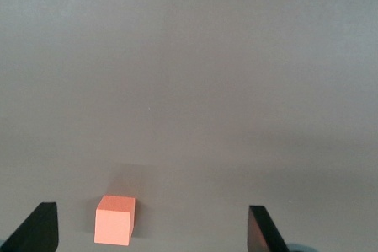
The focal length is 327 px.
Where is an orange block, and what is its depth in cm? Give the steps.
Position in the image: (114, 220)
Endpoints: (95, 218), (134, 221)
Apparent size = √((134 − 95)² + (221 − 218)²) = 39 px
True size ≈ 6.8 cm
Distance = focal length × true size ÷ apparent size = 327 × 6.8 ÷ 39 = 57.0 cm
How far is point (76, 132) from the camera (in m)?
0.604
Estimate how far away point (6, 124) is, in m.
0.603
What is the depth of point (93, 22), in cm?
57.6
